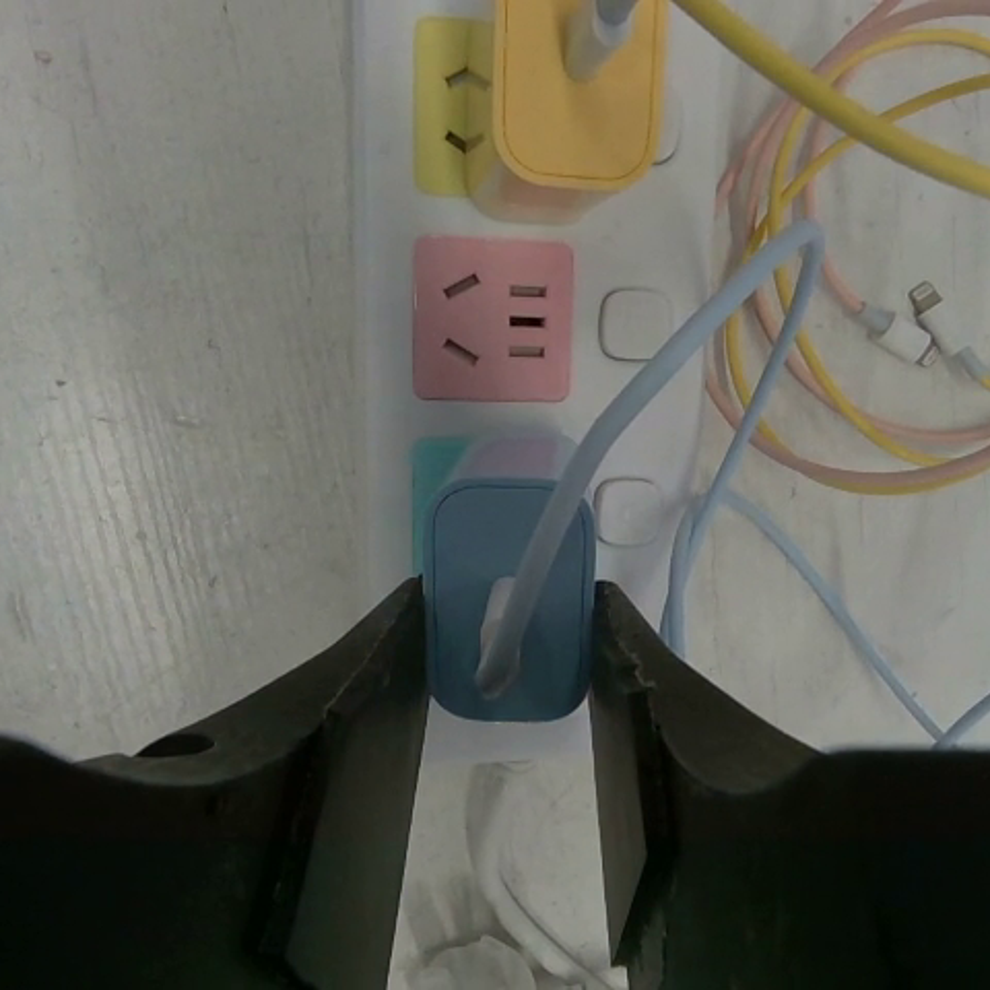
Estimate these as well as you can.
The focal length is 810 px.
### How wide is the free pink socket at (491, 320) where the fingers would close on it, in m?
Roughly 0.034 metres.

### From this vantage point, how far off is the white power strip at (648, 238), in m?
The camera is 0.182 metres from the white power strip at (648, 238).

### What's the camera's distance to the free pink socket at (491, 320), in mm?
It's 175 millimetres away.

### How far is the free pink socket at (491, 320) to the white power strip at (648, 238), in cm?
Approximately 4.1 centimetres.

